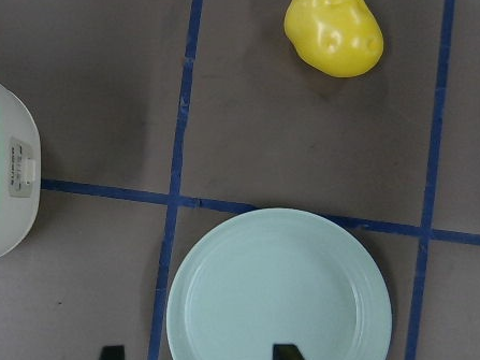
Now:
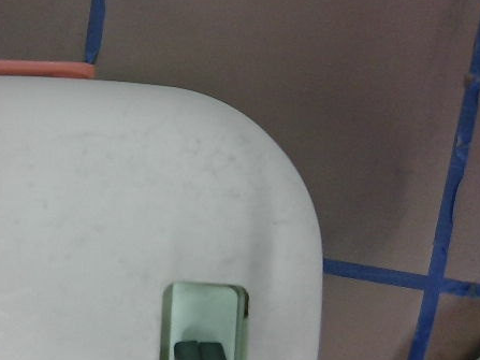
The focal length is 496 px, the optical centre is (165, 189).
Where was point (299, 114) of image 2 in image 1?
[75, 86]
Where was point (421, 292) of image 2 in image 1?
[165, 206]
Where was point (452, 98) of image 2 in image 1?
[175, 73]
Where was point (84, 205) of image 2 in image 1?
out of view
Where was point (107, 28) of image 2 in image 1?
out of view
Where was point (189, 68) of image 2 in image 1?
[0, 57]
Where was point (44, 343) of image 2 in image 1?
out of view
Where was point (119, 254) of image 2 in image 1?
out of view
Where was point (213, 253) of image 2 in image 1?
out of view
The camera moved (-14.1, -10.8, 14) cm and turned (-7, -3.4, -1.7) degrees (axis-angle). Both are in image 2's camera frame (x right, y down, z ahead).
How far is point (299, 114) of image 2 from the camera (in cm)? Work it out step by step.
Match in image 1: (75, 86)
Lens distortion: small
Corrected for the turn = (75, 86) rotated by (7, 3.4, 1.7) degrees = (107, 20)
Parallax in x = 107 - 299 = -192 px
Pixels from centre = 107 - 165 = -58 px
Depth = (focal length × move right - pixels from centre × move ahead) / parallax = (496 × (-14.1) - (-58) × 14) / (-192) = (-6993.6 - (-812)) / (-192) = -6181.6 / (-192) = 32.2 cm
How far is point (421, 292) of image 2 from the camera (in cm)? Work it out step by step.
Match in image 1: (165, 206)
Lens distortion: small
Corrected for the turn = (165, 206) rotated by (7, 3.4, 1.7) degrees = (195, 146)
Parallax in x = 195 - 421 = -226 px
Pixels from centre = 195 - 165 = 30 px
Depth = (focal length × move right - pixels from centre × move ahead) / parallax = (496 × (-14.1) - 30 × 14) / (-226) = (-6993.6 - 420) / (-226) = -7413.6 / (-226) = 32.8 cm
